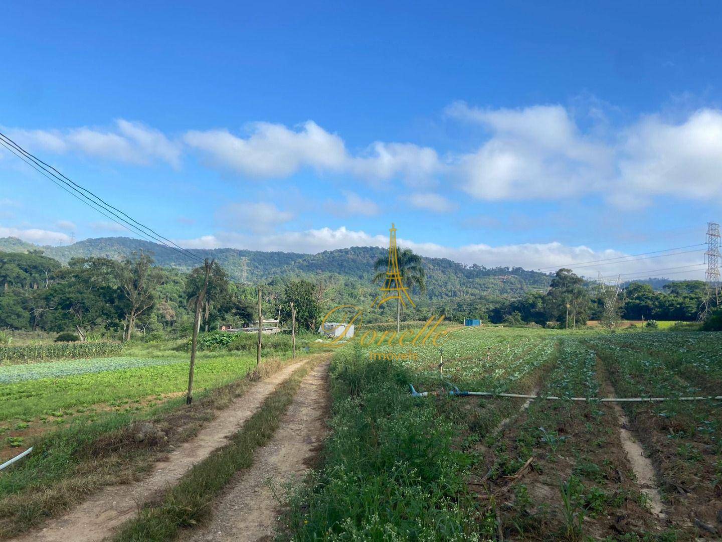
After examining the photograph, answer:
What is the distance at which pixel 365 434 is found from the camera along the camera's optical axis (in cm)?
844

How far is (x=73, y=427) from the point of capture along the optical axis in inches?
416

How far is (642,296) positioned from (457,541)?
3783 inches

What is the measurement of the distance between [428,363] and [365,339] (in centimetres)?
575

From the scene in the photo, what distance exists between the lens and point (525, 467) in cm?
689

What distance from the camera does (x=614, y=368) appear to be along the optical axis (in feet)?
65.6

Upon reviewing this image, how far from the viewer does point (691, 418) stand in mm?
10180

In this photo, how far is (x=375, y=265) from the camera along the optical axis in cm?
3078

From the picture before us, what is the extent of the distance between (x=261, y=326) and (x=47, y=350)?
25491mm

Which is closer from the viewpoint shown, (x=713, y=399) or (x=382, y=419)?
(x=382, y=419)

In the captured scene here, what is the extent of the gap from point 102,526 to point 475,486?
607 cm

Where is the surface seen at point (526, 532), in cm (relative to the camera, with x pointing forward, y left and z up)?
(496, -220, -349)

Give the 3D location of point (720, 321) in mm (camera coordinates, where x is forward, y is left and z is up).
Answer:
(43094, -41628, -5839)

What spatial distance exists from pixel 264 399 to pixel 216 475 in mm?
7687

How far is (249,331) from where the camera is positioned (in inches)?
2330

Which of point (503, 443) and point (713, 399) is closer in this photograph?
point (503, 443)

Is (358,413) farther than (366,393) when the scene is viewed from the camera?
No

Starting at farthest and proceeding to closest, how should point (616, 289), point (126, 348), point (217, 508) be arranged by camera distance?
point (616, 289), point (126, 348), point (217, 508)

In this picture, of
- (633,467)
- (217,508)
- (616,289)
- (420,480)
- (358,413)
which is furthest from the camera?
(616,289)

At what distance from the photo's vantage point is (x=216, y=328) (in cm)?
6062

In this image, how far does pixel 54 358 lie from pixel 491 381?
3932 cm

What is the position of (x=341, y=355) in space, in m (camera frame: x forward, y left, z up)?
(22.75, 1.21, -5.14)

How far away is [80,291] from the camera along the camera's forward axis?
2109 inches
